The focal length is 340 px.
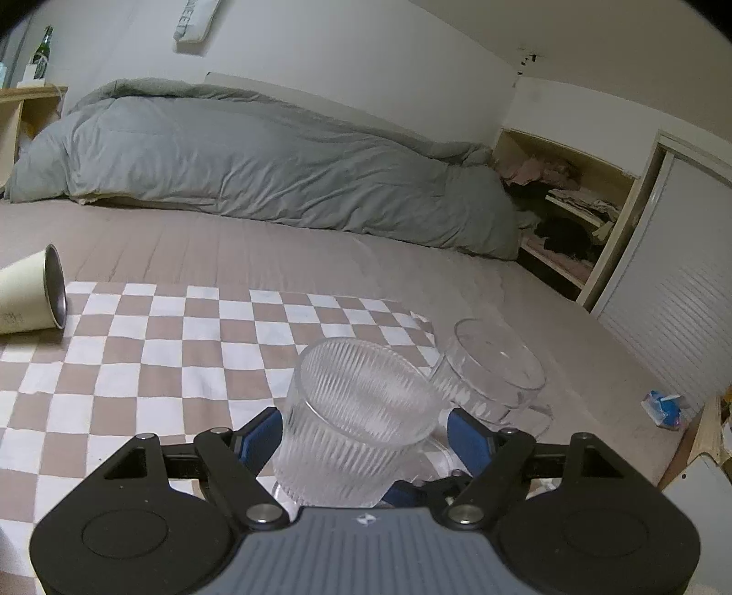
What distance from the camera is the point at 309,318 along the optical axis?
0.409 m

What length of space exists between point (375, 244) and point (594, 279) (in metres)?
0.887

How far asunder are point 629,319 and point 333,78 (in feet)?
4.850

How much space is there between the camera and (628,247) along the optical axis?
1.003 m

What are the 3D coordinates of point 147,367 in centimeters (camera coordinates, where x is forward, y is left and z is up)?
(25.7, 19.3, -2.9)

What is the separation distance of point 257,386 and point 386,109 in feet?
4.497

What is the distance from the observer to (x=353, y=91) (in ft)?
3.654

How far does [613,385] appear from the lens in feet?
2.353

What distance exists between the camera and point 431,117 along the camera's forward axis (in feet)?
4.271

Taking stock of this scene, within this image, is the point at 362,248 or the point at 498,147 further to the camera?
the point at 498,147

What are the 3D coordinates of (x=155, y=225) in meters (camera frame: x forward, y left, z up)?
(0.669, 0.500, 0.260)

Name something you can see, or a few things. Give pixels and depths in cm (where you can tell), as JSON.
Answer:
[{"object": "cream cup", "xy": [32, 298]}, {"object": "checkered cloth", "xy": [160, 366], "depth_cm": 26.4}, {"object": "ribbed clear glass goblet", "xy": [352, 426]}, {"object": "grey duvet", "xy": [256, 160], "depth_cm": 83.9}, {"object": "clear glass mug", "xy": [494, 371]}]

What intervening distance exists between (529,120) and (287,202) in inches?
51.32

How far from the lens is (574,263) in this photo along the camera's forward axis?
1.271m

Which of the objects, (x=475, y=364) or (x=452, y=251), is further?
(x=452, y=251)

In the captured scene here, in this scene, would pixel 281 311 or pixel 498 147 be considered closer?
pixel 281 311

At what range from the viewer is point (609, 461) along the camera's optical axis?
71 mm

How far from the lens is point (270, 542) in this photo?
0.170 feet
